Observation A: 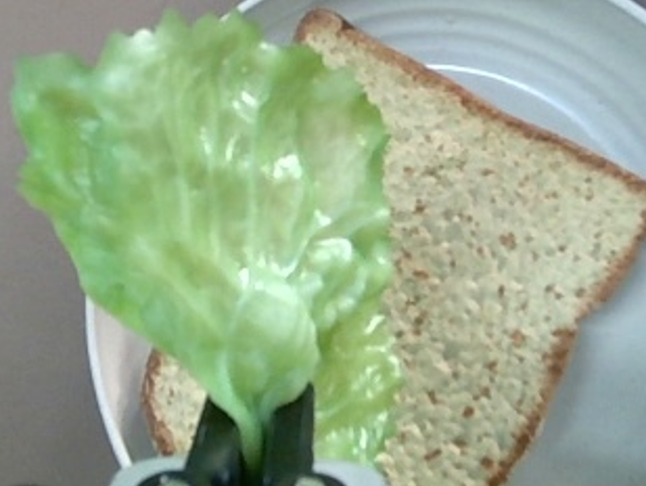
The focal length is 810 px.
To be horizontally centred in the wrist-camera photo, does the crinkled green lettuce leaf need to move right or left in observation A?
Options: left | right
right
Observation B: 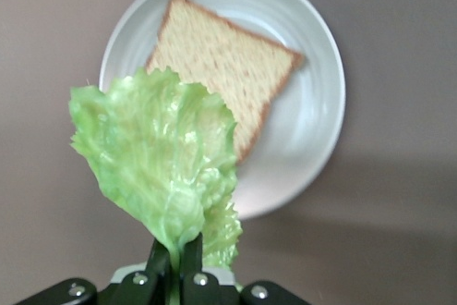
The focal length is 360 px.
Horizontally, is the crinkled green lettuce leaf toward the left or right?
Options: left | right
left
